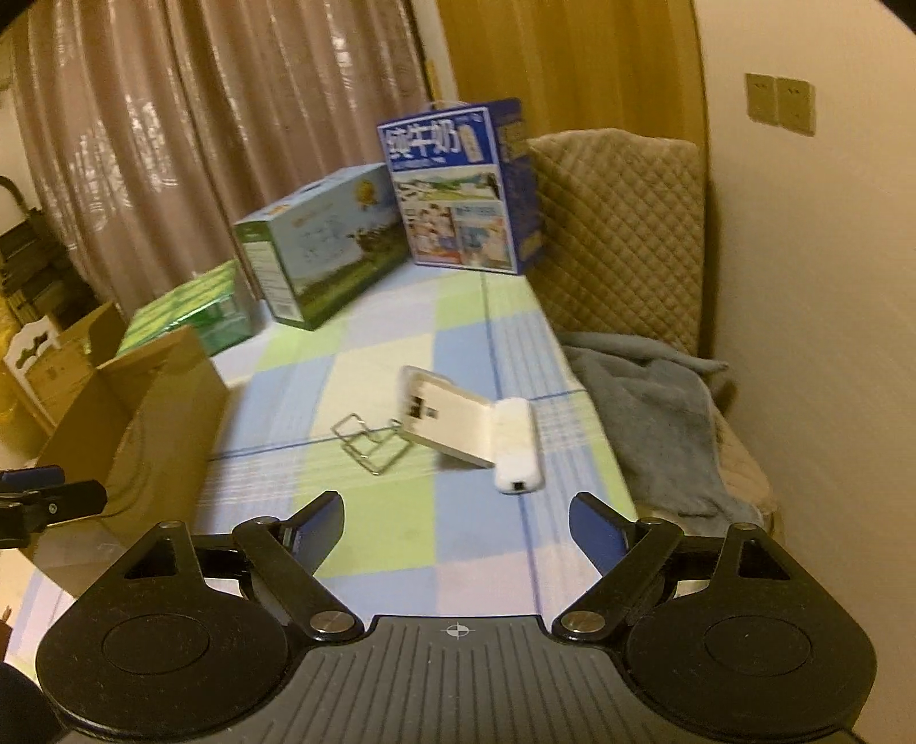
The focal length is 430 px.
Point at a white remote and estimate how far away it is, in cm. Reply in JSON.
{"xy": [516, 471], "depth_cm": 36.5}
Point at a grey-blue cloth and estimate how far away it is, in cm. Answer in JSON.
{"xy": [653, 401], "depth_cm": 71.2}
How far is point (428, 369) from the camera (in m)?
0.531
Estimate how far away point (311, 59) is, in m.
1.109
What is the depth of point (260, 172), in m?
1.320
